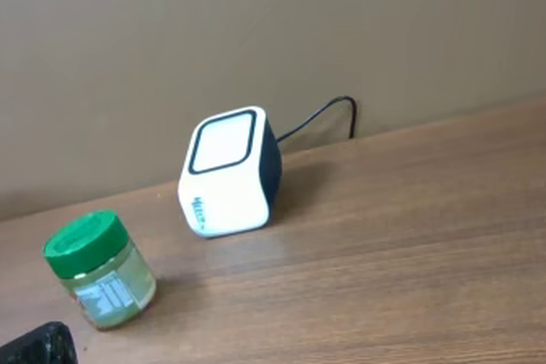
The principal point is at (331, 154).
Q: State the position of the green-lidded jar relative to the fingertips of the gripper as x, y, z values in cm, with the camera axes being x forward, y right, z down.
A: (33.3, -19.1, 5.1)
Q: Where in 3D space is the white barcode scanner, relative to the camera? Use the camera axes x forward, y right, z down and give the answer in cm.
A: (52.3, -9.7, 0.9)
